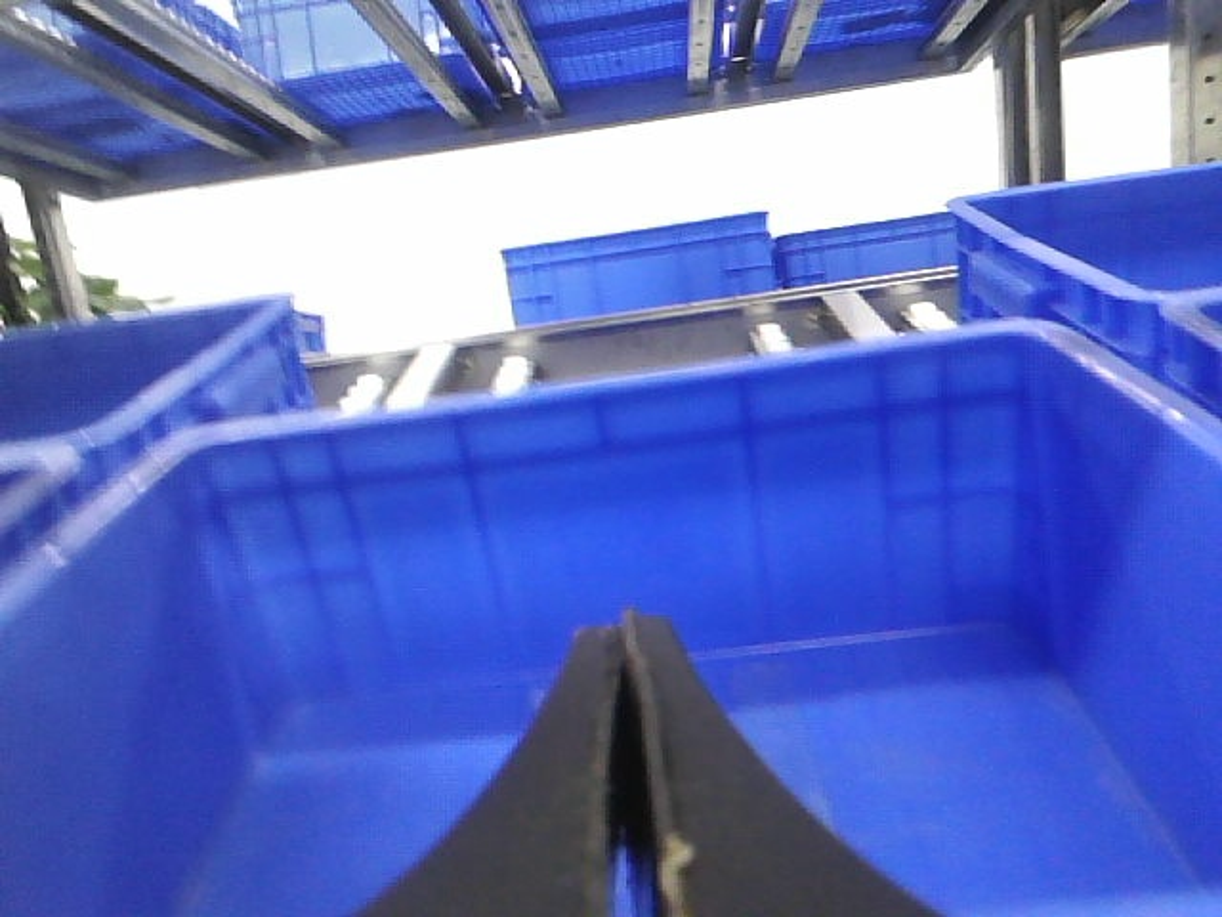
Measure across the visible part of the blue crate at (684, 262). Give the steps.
Physical size: about 42.2 cm
Edge pixels: (511, 287), (770, 250)
Apparent size = sqrt((770 - 511)^2 + (287 - 250)^2) = 262 px
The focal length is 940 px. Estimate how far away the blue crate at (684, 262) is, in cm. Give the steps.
Depth = focal length * physical size / apparent size = 940 * 42.2 / 262 = 151.4 cm
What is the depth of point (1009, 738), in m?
0.423
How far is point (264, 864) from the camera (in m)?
0.422
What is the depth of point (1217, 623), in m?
0.316
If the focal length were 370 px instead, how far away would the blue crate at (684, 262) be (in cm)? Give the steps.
Depth = focal length * physical size / apparent size = 370 * 42.2 / 262 = 59.6 cm
